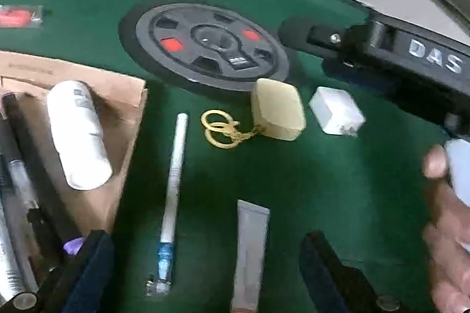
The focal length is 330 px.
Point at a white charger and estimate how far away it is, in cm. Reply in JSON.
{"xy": [336, 110], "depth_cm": 32.0}
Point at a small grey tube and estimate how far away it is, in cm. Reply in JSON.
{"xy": [250, 269], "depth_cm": 19.9}
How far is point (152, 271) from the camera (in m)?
0.189
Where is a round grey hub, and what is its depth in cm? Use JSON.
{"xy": [211, 44], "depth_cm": 38.0}
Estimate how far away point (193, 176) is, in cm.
24.7
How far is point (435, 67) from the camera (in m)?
0.106
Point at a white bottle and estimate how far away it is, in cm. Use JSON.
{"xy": [78, 133], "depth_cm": 19.9}
